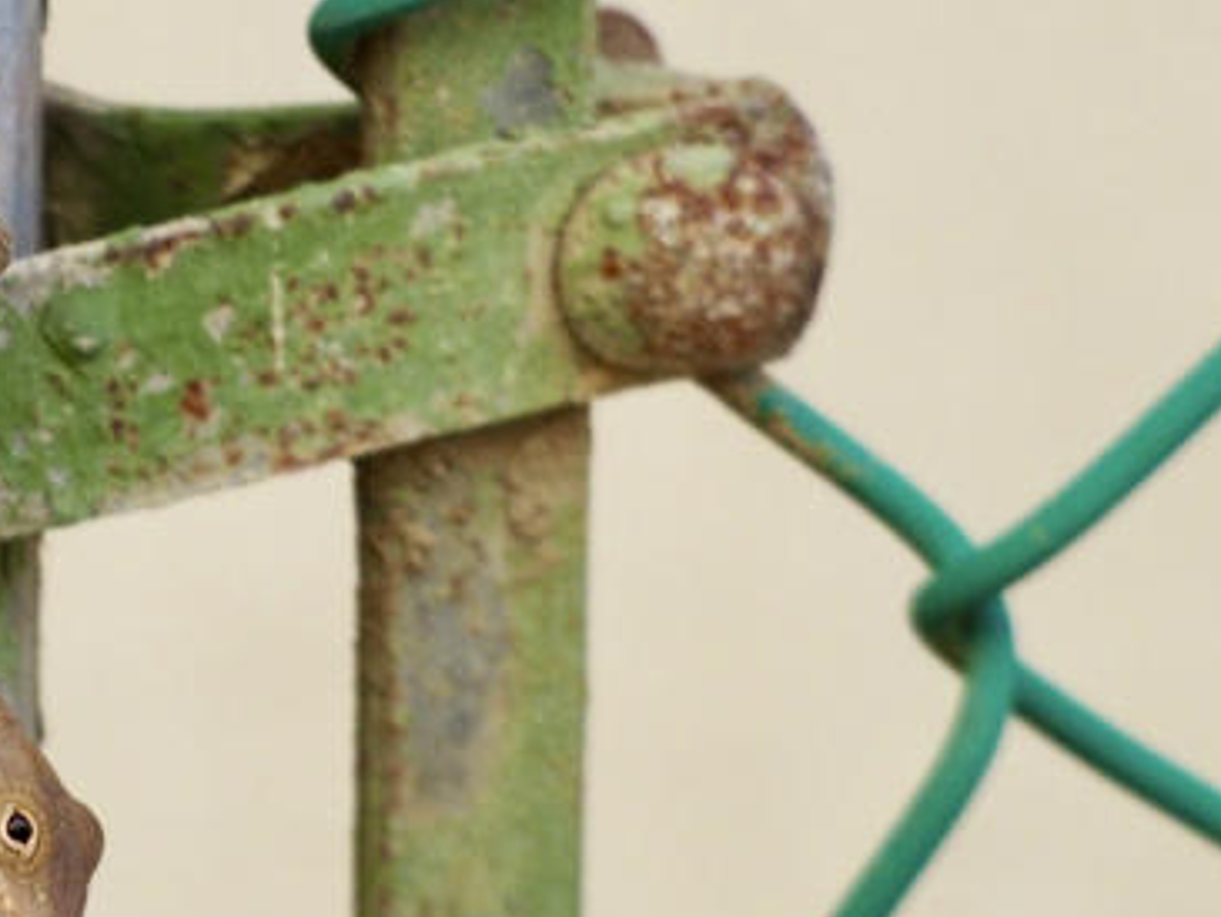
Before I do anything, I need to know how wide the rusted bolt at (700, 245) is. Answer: 22 mm.
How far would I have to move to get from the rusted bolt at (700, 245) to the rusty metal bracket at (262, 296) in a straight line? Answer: 31 mm.
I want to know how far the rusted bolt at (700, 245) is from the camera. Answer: 448 mm.
